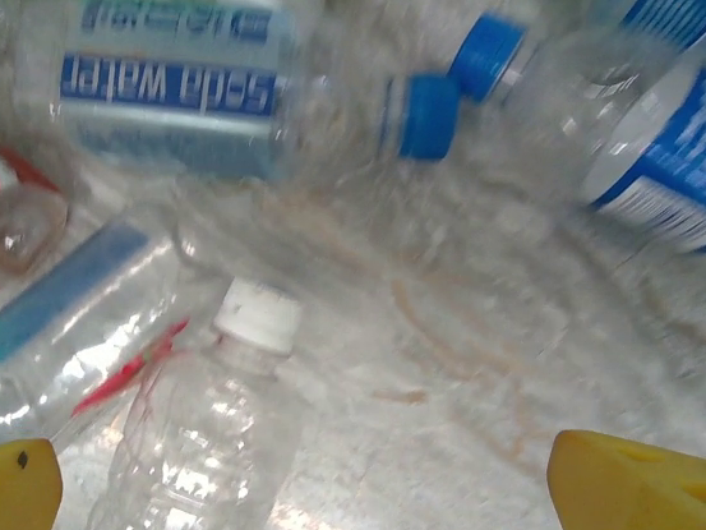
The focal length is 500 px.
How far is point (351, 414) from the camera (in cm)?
21.6
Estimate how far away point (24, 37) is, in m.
0.177
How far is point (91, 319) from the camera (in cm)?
17.8
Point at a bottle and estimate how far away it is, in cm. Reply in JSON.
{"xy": [197, 514], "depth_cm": 19.6}
